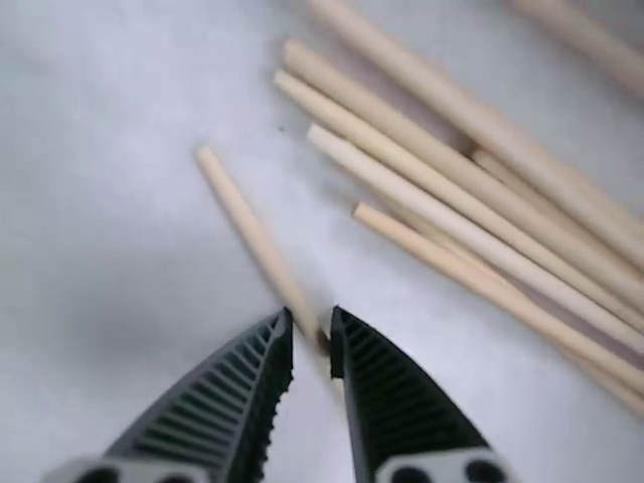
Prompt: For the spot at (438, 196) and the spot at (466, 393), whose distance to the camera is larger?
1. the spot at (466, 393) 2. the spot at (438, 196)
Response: 1. the spot at (466, 393)

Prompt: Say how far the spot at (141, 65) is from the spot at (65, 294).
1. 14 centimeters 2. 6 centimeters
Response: 2. 6 centimeters

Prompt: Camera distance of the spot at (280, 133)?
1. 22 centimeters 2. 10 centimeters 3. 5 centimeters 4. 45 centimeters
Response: 2. 10 centimeters

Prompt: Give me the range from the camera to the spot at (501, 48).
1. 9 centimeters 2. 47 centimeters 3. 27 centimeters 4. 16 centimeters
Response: 1. 9 centimeters

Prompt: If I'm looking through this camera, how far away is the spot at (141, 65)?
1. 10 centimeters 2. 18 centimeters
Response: 1. 10 centimeters

